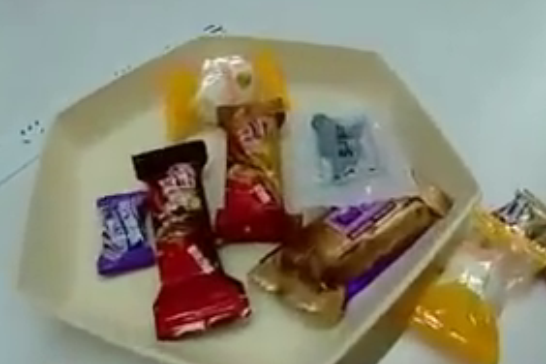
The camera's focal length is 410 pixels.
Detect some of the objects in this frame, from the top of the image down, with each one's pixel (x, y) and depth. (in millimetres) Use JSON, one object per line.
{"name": "yellow snack packet", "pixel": [192, 95], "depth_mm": 222}
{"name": "red snack packet", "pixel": [252, 210], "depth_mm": 172}
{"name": "gold candy bar", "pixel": [341, 244], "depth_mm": 159}
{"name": "small purple candy packet", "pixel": [126, 246], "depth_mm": 168}
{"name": "red snack packet", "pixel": [196, 295], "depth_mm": 151}

